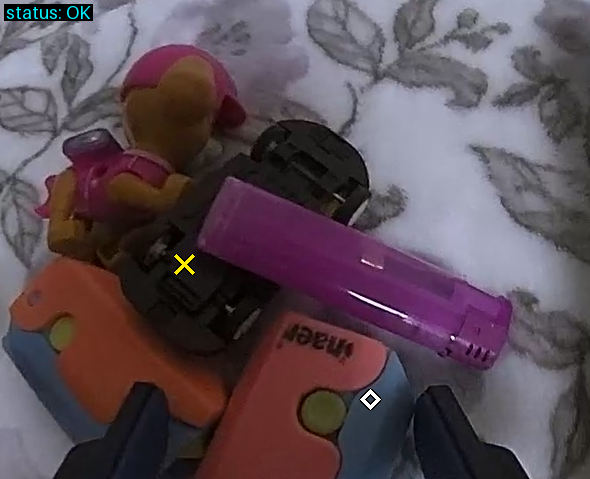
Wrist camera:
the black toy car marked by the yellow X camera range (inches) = 5
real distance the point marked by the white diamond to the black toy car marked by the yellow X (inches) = 2
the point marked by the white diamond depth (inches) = 5
